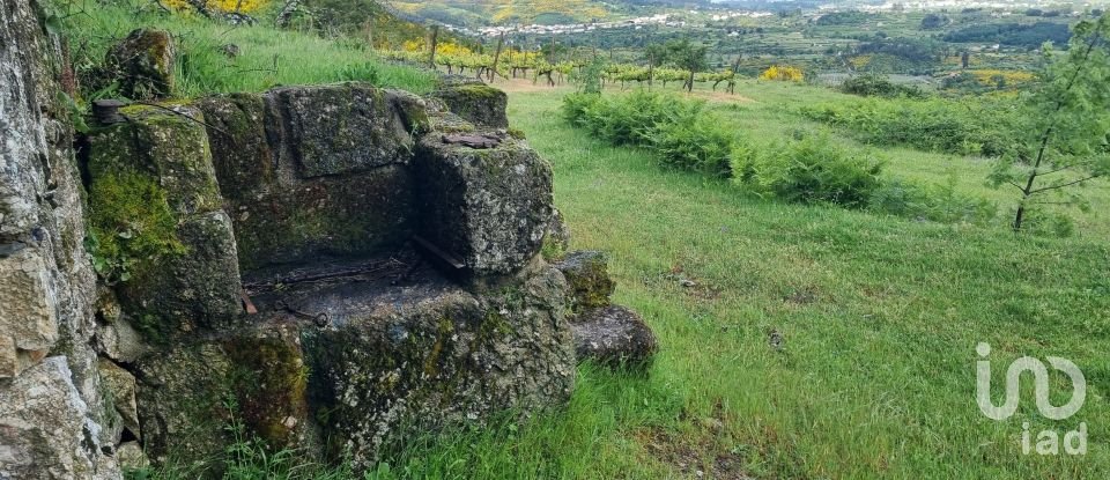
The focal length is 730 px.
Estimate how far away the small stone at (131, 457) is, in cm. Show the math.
Endpoints: (118, 460), (149, 460)
Real size ≈ 12.4 cm
Size in pixels = 149 − 118 = 31 px
Depth = focal length × real size ÷ size in pixels = 730 × 12.4 ÷ 31 = 292.0 cm
